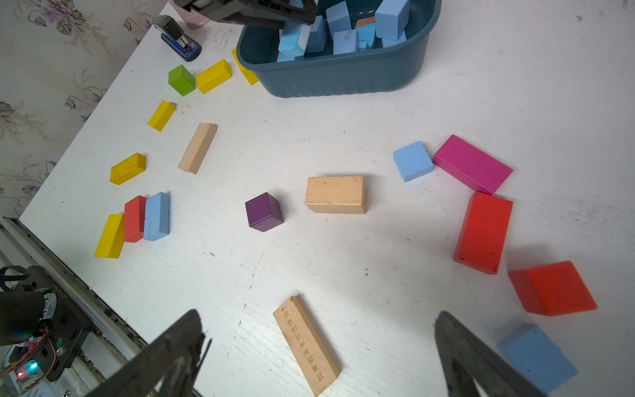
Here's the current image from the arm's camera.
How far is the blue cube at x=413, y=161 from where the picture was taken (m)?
0.228 m
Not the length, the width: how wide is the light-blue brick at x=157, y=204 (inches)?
1.4 in
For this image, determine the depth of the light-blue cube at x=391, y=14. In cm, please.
25.8 cm
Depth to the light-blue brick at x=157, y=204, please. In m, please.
0.319 m
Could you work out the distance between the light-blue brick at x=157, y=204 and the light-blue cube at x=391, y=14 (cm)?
38.2 cm
